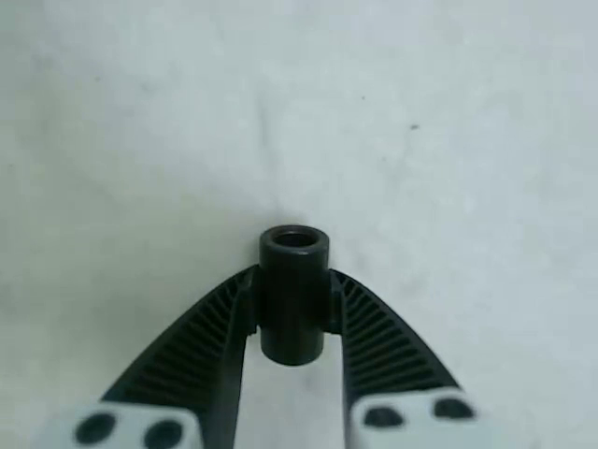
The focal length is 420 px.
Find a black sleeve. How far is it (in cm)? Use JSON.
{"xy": [292, 272], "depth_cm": 12.0}
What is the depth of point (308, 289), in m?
0.123
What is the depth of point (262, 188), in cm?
14.1
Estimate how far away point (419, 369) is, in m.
0.092
